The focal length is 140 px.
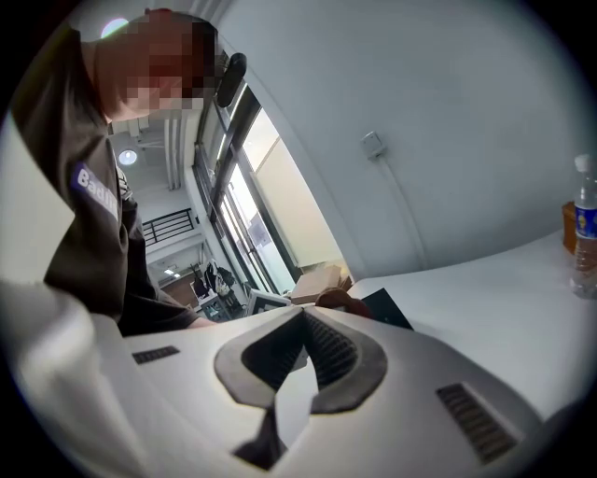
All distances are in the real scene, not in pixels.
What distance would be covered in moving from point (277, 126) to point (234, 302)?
3.574m

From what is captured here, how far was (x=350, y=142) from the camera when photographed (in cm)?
50.7

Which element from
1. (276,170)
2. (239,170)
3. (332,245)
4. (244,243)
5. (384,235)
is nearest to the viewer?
(384,235)

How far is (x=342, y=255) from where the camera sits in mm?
705

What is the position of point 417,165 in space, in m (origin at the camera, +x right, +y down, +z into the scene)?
(0.414, -0.254, 0.380)

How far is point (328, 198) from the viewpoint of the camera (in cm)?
65.8

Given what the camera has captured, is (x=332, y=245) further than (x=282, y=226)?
No

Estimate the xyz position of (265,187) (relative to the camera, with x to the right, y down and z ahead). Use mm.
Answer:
(-384, -557, 1487)

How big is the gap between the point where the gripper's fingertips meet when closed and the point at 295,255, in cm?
146.3

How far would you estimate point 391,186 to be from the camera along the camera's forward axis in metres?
0.471

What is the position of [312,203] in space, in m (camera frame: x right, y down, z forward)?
(0.106, -0.284, 1.138)

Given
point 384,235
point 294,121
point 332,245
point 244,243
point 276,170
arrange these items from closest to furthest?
1. point 384,235
2. point 294,121
3. point 332,245
4. point 276,170
5. point 244,243

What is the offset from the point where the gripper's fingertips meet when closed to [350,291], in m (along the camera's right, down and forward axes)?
(0.221, 0.179, 0.454)

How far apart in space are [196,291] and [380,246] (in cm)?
424.3

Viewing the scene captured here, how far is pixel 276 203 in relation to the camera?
1.458 m

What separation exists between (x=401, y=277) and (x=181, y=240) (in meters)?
5.127

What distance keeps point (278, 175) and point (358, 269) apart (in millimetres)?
1104

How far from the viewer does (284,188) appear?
4.241 feet

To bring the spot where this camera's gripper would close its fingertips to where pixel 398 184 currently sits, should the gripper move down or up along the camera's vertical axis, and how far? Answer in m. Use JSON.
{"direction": "up", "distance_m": 0.253}

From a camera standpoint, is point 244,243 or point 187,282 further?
point 187,282

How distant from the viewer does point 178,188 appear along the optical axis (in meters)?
3.781

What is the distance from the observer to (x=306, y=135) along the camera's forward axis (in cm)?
61.9

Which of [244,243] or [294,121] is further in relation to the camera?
[244,243]

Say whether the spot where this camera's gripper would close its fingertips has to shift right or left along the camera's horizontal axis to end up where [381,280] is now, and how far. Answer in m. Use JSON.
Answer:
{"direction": "right", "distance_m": 0.348}

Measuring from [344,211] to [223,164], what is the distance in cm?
196.8

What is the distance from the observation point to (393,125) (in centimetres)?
37.6

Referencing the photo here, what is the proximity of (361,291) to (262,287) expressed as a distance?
2359 millimetres
